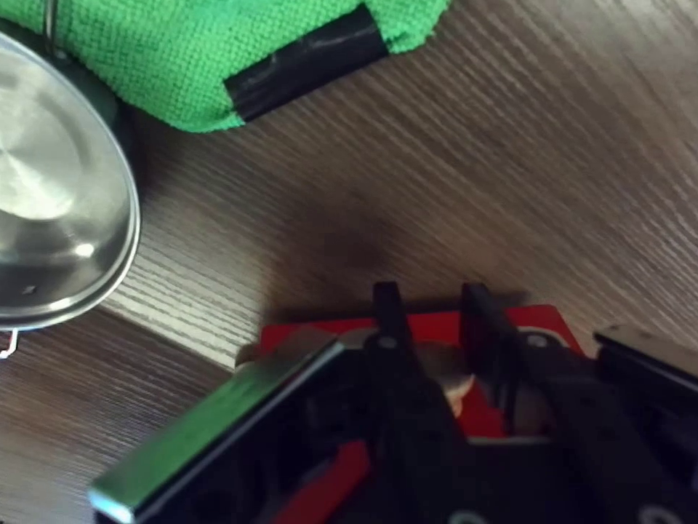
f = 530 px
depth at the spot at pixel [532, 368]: 11.5 centimeters
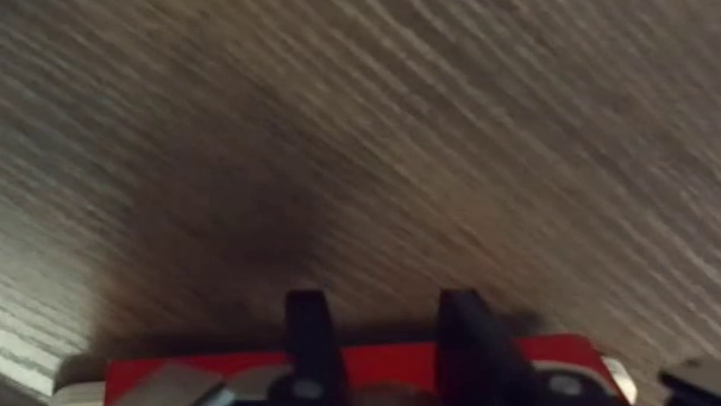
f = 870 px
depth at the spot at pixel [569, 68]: 19.7 centimeters
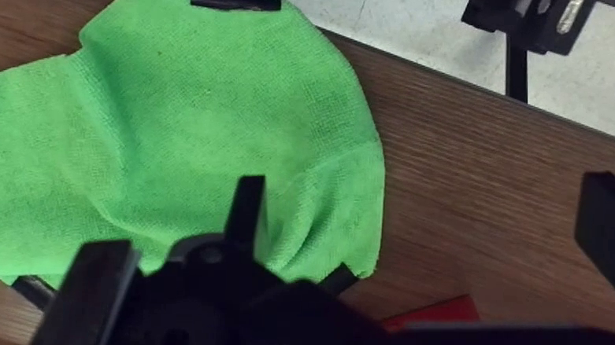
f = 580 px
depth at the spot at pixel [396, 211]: 37.3 centimeters
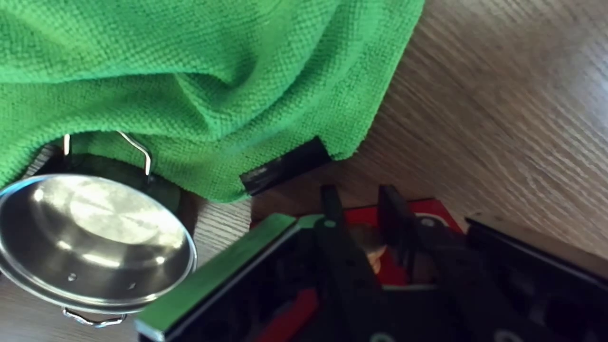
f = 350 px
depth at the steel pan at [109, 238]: 21.4 centimeters
